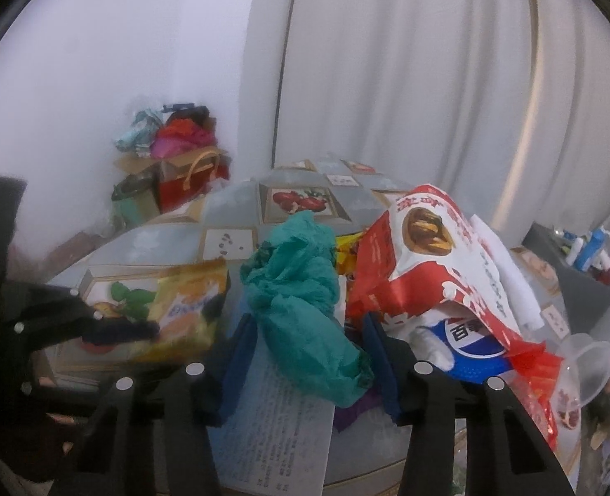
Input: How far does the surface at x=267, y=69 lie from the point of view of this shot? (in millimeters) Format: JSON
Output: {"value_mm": 1011}
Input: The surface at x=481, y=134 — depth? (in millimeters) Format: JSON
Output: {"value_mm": 742}
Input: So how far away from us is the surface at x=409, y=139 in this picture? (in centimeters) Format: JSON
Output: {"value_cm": 94.6}
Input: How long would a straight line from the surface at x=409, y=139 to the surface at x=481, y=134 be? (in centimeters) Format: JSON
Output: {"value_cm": 31.6}
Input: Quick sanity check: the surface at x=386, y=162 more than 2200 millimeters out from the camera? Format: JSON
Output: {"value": false}
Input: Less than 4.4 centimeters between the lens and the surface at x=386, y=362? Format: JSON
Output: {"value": false}
